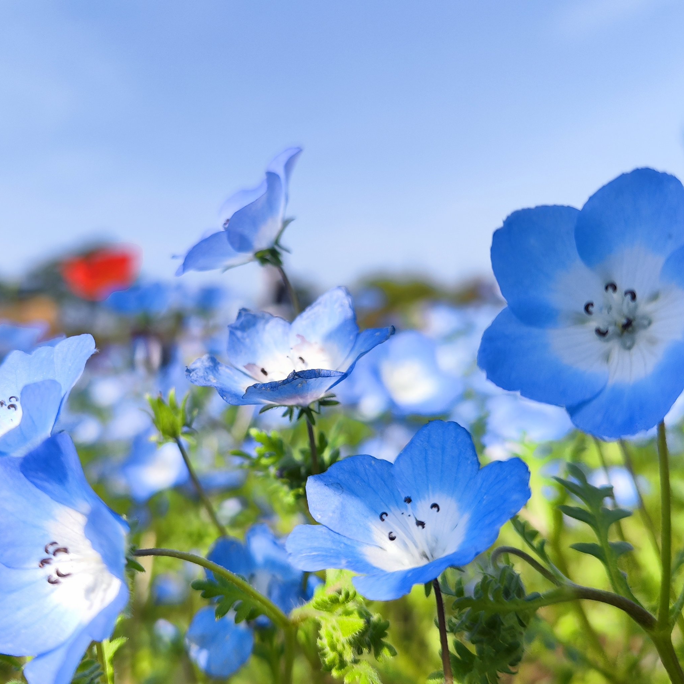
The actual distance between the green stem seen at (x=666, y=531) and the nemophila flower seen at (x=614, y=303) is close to 0.026 m.
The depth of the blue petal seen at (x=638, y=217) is 0.092 m.
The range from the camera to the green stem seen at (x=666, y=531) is 0.091 m.
